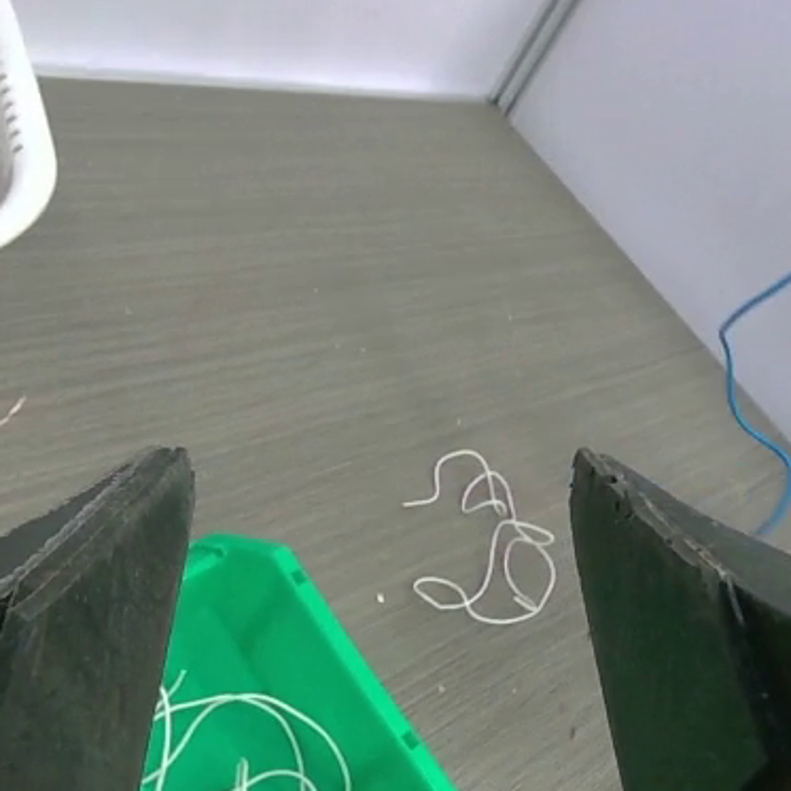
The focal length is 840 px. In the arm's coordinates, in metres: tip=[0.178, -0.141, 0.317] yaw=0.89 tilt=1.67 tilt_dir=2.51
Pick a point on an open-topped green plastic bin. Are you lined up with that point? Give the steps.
Open-topped green plastic bin: at (257, 630)
Spot straight below the gripper: below the image
Error right in the image ≈ 0.050 m
Error up in the image ≈ 0.114 m
Image right, in the arm's axes = (cos(yaw), sin(yaw)) = (cos(0.89), sin(0.89)) = (0.629, 0.777)
Image up, in the arm's axes = (-sin(yaw), cos(yaw)) = (-0.777, 0.629)
Move = error right × image right + error up × image up = 0.050 × (0.629, 0.777) + 0.114 × (-0.777, 0.629) = (-0.057, 0.111) m
Target = tip + move = (0.178, -0.141) + (-0.057, 0.111) = (0.121, -0.030) m
Distance to move = √((-0.057)² + 0.111²) = 0.125 m
Lined up (within 0.02 m)? 0.125 ≥ 0.02, so no
